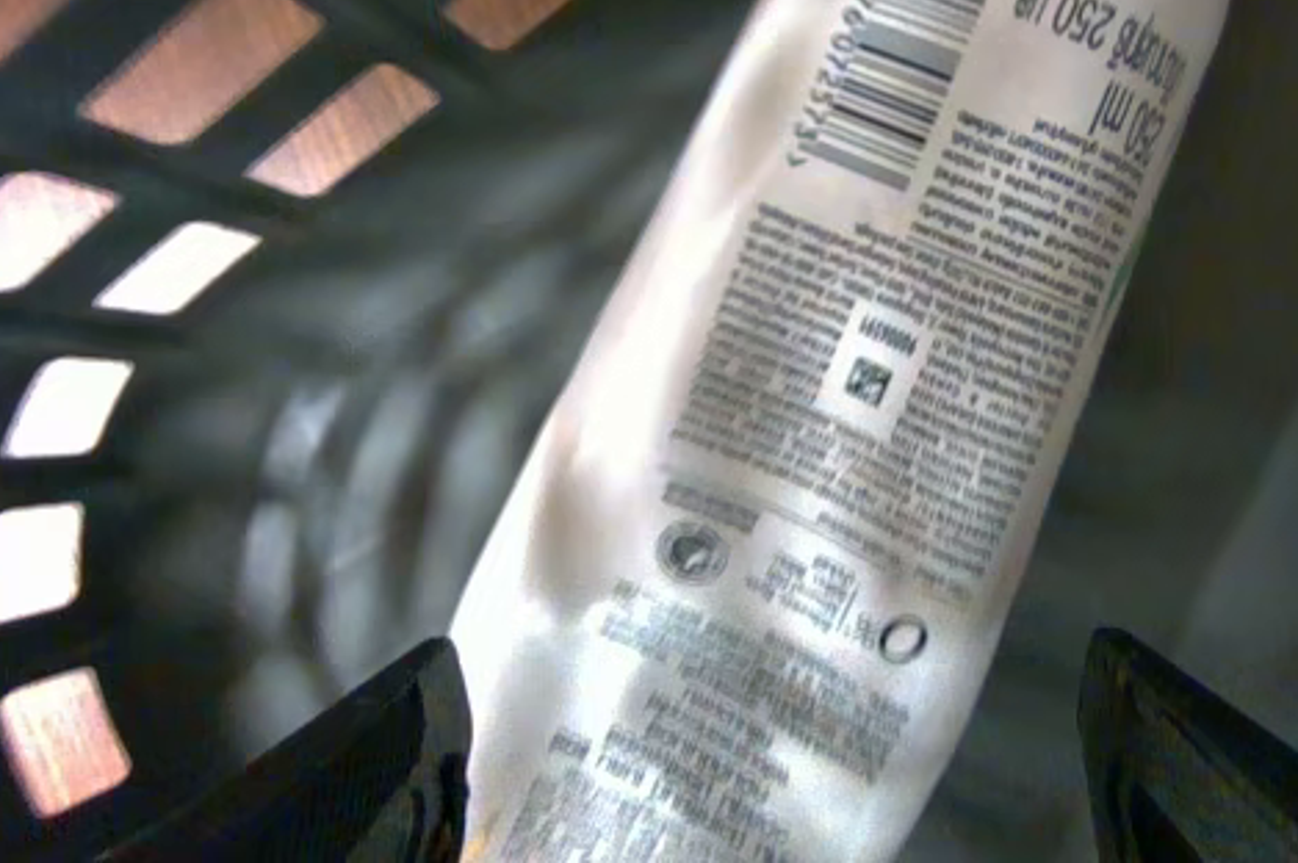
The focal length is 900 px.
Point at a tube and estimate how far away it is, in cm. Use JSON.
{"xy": [737, 596], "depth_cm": 10.4}
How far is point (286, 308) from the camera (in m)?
0.150
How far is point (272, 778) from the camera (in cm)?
6.6
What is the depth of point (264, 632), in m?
0.157
